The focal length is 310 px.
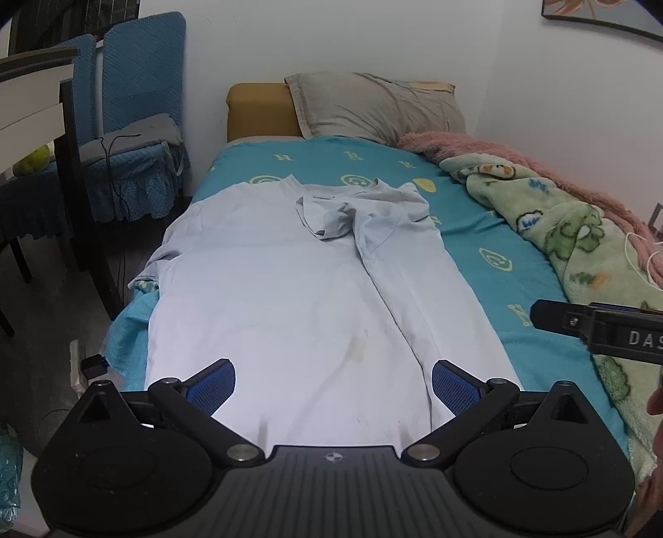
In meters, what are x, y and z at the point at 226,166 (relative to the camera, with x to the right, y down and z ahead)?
(-0.264, -0.303, 0.682)

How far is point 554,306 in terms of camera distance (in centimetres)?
15.1

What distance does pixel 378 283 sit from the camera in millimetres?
369

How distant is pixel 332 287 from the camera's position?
1.173 feet

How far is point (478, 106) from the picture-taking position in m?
1.147

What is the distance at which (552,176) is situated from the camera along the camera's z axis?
66.3cm

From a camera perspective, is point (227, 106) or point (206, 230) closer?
point (206, 230)

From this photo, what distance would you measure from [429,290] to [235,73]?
111.0cm

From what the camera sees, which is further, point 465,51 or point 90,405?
point 465,51

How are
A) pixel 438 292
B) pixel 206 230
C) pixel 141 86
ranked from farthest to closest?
1. pixel 141 86
2. pixel 206 230
3. pixel 438 292

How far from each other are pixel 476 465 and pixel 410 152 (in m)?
1.051

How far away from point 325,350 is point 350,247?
6.92 inches

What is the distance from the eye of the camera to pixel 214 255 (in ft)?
1.226

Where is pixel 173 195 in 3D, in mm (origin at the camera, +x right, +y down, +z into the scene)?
(-518, -305, 872)

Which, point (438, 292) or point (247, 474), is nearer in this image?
point (247, 474)

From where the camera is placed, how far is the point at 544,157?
86.8 centimetres

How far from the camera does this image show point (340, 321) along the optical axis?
1.053ft

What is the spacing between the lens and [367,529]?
3.9 centimetres

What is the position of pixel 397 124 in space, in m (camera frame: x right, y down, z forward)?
(0.220, -0.576, 0.952)

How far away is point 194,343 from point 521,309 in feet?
1.466

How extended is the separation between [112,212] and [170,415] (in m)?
0.987

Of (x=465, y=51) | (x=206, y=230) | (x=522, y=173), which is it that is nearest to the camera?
(x=206, y=230)

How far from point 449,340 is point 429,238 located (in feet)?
0.653
